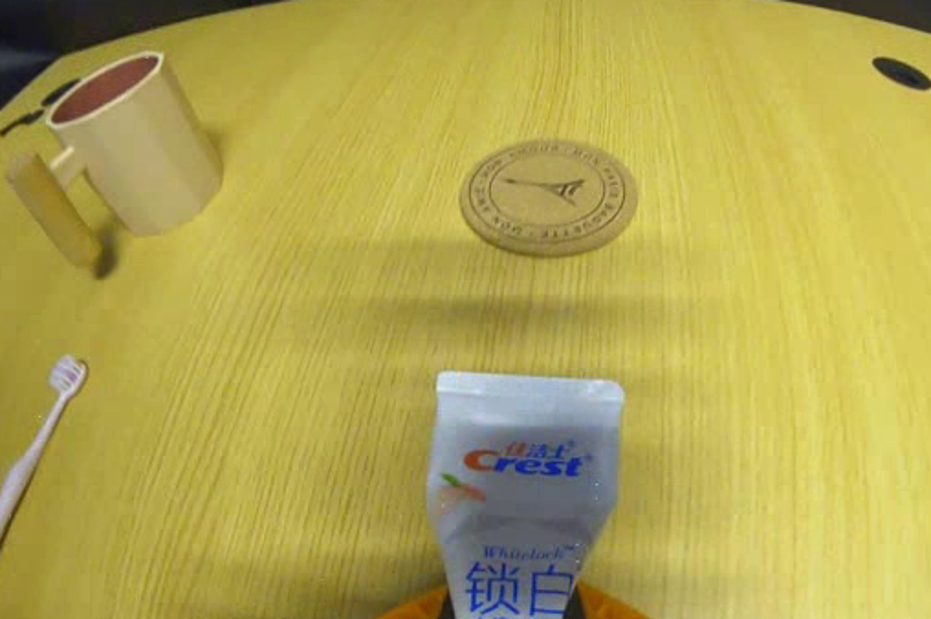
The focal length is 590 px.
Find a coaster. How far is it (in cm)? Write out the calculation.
Position in the image: (548, 196)
Endpoints: (460, 198), (636, 198)
Size in the image = 636 - 460 = 176 px
True size ≈ 9.4 cm
Distance from the camera = focal length × true size / size in the image = 590 × 9.4 / 176 = 31.5 cm
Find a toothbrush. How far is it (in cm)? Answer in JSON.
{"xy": [11, 497], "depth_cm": 21.7}
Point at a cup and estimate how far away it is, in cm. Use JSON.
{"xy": [140, 145], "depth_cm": 26.9}
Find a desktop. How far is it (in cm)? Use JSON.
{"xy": [871, 433], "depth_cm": 21.0}
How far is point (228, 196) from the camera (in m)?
0.336
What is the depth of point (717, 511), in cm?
20.3
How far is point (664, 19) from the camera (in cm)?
42.1
